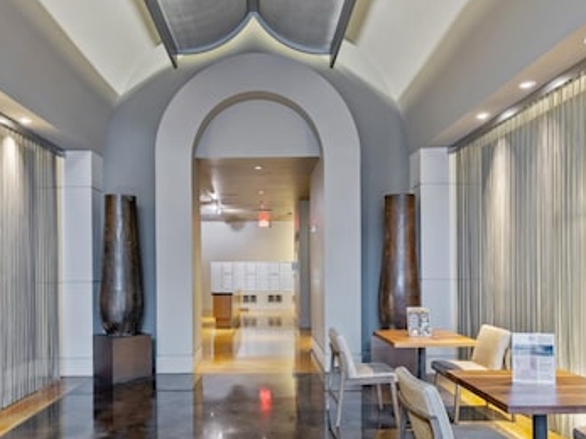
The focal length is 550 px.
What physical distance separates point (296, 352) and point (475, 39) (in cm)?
550

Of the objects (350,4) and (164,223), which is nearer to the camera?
(350,4)

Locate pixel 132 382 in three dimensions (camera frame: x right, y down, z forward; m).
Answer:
(-1.99, 2.02, 6.52)

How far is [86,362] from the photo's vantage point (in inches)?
269

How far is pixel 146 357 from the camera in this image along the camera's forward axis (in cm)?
684

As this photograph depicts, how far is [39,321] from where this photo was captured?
620 centimetres

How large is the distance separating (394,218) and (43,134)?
4.29 metres

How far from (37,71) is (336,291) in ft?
13.9

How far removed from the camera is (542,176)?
503cm

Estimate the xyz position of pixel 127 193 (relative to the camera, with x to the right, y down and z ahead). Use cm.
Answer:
(-232, -35, 757)

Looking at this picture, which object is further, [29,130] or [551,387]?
[29,130]

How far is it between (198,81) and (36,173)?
233 centimetres

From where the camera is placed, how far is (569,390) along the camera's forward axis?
3.13 m

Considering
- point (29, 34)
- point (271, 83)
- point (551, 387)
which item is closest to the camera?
point (551, 387)

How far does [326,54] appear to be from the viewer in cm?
763

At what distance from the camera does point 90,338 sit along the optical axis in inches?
270

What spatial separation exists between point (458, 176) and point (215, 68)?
134 inches

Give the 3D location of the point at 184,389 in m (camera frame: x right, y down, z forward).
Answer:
(-1.27, 1.99, 6.18)

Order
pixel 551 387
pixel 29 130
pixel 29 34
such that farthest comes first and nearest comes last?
pixel 29 130, pixel 29 34, pixel 551 387

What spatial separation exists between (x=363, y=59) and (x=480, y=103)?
2613mm

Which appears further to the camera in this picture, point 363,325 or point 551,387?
point 363,325

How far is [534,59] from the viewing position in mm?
4271

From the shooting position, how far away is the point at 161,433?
14.9 ft
